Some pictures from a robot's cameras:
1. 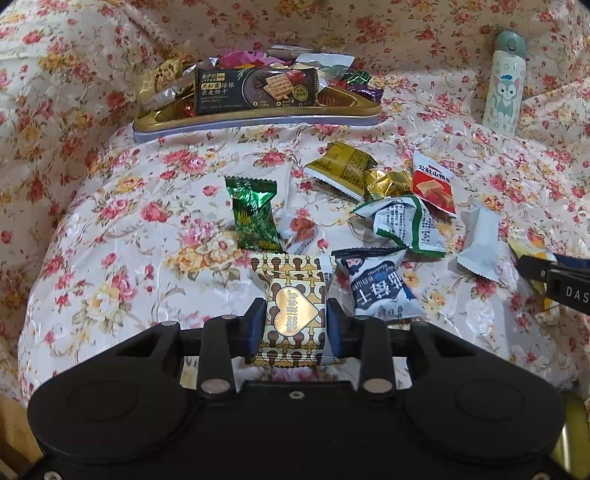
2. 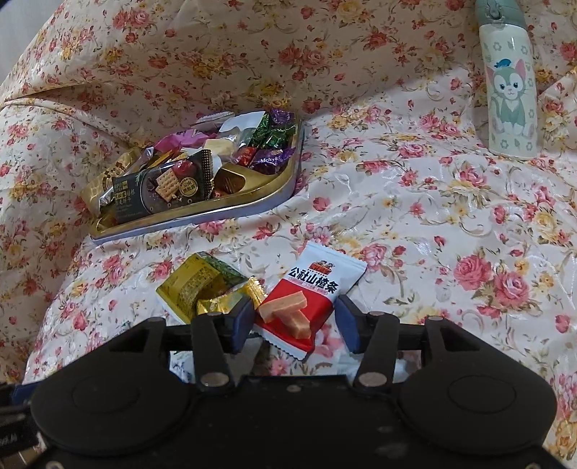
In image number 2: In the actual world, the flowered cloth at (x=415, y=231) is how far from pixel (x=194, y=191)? Roughly 8.1 in in a straight line.
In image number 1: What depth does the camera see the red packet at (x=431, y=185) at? The depth is 9.0 in.
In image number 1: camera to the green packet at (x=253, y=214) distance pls Approximately 6.7 in.
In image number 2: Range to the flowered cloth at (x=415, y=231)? It's roughly 7.5 in from the lens.
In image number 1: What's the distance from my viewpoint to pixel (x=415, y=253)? Its depth is about 8.0 in.
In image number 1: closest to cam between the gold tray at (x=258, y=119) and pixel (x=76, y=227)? I'd say pixel (x=76, y=227).
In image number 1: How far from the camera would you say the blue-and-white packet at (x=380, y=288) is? The depth is 6.1 in.
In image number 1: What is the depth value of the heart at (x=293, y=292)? 5.8 in, roughly.
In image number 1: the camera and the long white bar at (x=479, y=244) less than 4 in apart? no
